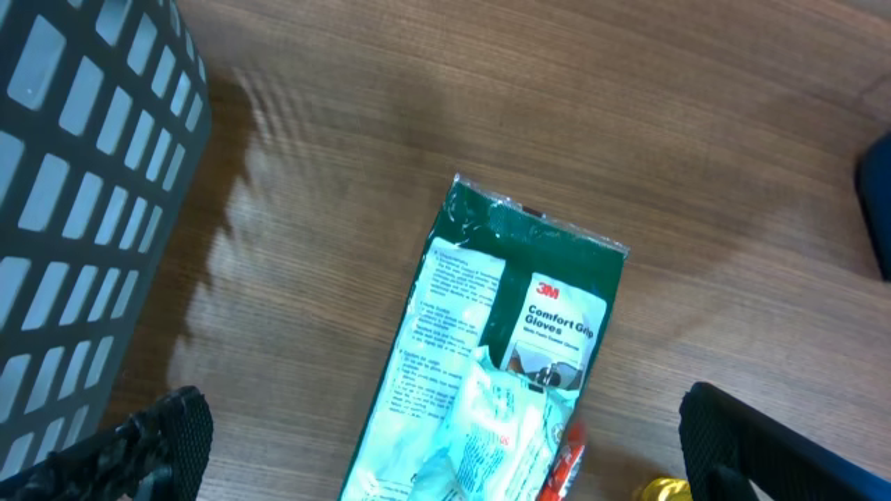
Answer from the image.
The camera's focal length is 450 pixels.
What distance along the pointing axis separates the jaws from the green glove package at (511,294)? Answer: About 18.7 centimeters along the axis.
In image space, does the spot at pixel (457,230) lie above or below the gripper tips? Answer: In the image, the spot at pixel (457,230) is above the gripper tips.
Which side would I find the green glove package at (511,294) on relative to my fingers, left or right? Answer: That's right.
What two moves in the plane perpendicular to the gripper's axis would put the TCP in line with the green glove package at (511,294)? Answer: It's 4.3 centimeters right and 8.6 centimeters down.
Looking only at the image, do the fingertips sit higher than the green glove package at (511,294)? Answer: No.
